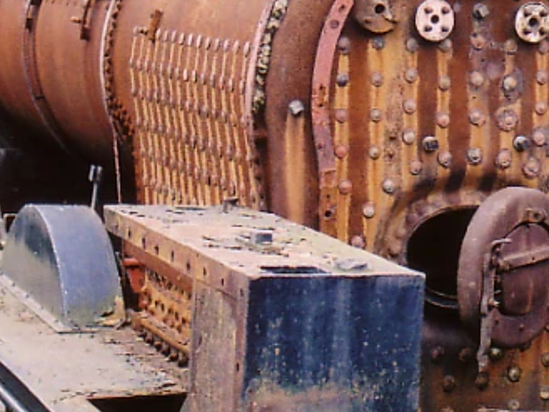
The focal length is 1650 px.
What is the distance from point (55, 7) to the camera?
6.95m

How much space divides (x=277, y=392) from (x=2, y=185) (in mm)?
4376

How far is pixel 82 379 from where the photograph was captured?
507cm

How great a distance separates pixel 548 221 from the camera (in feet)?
16.0

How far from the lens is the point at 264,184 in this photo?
190 inches

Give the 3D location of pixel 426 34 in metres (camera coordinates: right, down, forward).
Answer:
(0.45, -0.51, 4.82)

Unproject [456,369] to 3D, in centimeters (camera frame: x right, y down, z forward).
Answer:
(55, 49, 498)

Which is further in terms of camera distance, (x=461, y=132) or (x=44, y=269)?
(x=44, y=269)

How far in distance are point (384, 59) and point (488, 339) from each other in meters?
0.88

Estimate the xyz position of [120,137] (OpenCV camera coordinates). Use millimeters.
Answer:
(-570, -255, 6171)

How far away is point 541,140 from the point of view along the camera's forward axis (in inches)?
198

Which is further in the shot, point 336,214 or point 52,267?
point 52,267

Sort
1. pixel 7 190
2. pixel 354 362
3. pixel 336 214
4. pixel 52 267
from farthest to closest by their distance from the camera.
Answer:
1. pixel 7 190
2. pixel 52 267
3. pixel 336 214
4. pixel 354 362

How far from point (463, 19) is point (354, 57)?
38 centimetres

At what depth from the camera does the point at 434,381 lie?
4954 mm

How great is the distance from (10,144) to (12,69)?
64cm

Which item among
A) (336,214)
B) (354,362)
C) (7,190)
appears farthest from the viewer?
(7,190)

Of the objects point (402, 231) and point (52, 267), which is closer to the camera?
point (402, 231)

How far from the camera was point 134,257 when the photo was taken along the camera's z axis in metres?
5.69

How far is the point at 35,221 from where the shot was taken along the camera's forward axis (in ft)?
19.4

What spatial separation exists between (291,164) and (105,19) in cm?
162

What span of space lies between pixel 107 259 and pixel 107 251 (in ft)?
0.10

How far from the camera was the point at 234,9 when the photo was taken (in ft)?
16.3
